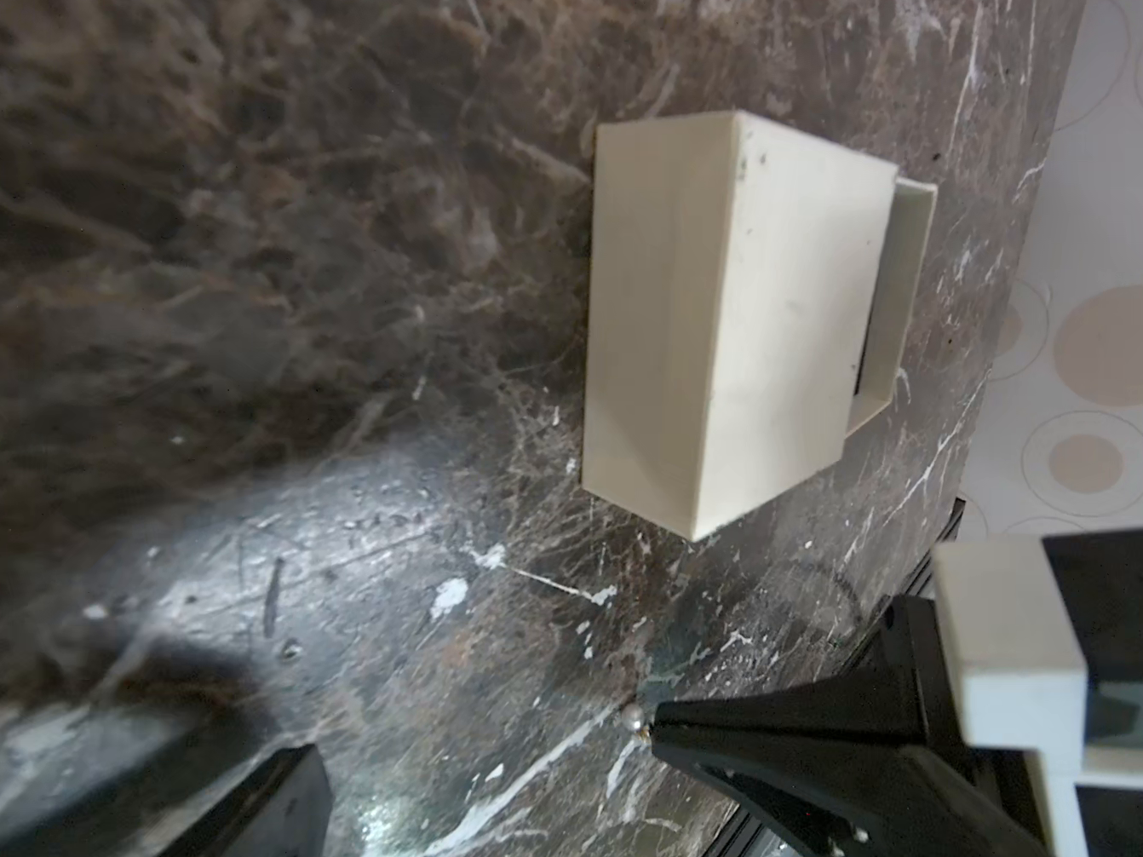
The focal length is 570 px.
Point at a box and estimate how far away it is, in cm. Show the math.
Location: (757, 238)
Edges: (750, 510), (768, 121)
Size in pixels = sqrt((768 - 750)^2 + (510 - 121)^2) = 389 px
True size: about 7.7 cm
Depth = focal length * true size / size in pixels = 570 * 7.7 / 389 = 11.3 cm
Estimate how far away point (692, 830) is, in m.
0.276
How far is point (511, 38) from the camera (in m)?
0.103
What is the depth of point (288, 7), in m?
0.077
